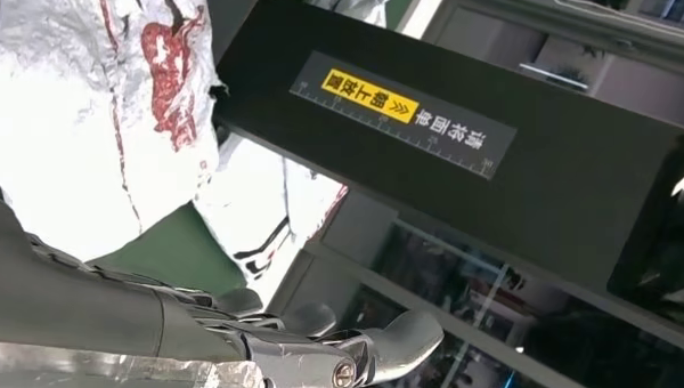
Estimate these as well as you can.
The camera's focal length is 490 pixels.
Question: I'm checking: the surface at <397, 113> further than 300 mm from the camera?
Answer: Yes

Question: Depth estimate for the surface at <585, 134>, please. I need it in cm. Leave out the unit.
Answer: 38.7

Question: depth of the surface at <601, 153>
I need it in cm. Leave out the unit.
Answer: 38.0

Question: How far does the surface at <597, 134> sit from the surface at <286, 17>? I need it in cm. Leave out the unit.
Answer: 29.7

